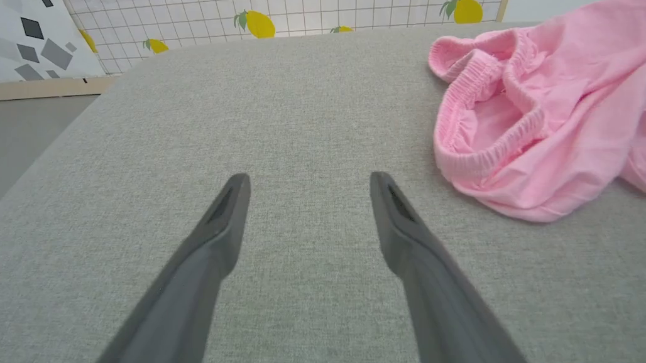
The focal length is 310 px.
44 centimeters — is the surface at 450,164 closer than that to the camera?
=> yes
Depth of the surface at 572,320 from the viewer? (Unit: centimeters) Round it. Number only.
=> 16
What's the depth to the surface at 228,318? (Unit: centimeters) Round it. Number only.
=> 16
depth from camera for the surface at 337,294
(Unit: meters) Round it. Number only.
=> 0.17
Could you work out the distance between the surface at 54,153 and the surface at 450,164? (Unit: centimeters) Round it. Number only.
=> 35
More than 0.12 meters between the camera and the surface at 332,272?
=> yes
